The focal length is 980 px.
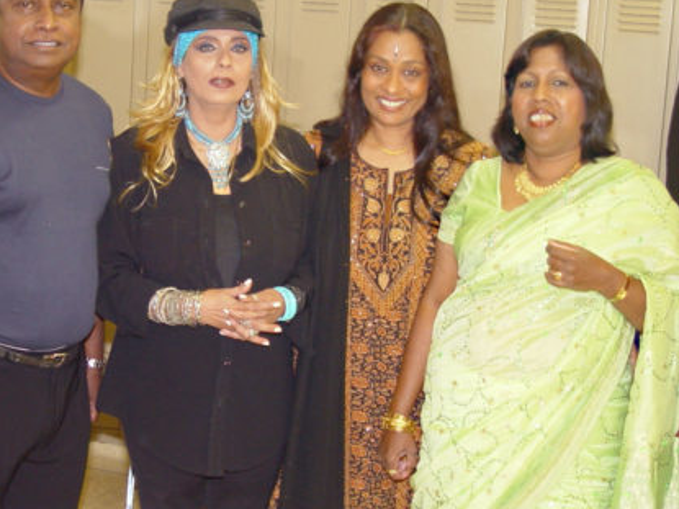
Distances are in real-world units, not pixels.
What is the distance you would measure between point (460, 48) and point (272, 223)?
7.04 feet

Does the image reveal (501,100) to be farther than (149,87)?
Yes

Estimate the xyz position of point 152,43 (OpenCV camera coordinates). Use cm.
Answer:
(-81, -91, 418)

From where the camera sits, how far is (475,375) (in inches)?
83.0

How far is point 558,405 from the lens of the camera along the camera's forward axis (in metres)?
2.06

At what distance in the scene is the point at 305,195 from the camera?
2351 mm

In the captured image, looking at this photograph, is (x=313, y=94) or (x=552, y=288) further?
(x=313, y=94)

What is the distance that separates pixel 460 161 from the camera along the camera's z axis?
7.93ft

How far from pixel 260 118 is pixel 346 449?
2.73 feet

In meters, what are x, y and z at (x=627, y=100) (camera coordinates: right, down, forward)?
(1.19, -0.64, 4.15)

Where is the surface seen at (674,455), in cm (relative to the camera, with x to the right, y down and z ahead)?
(69, 41, 205)

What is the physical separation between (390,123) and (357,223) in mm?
254

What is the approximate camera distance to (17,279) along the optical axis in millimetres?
2036

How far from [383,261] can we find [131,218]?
617 millimetres

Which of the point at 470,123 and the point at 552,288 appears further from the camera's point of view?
the point at 470,123

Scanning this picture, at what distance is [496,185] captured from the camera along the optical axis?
2207 millimetres

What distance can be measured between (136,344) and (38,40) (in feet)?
2.34

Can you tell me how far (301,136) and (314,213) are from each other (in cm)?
20

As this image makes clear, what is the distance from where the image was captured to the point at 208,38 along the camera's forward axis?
2.18 metres

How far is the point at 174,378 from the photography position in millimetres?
2182

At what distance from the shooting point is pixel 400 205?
2.40 m
